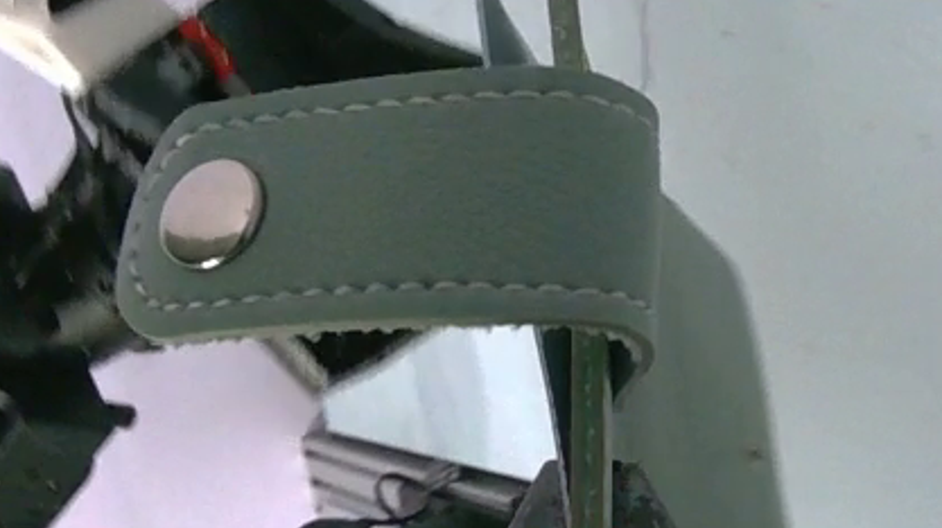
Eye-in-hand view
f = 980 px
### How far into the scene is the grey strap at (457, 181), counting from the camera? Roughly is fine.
9 cm

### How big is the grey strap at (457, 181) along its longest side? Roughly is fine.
5 cm

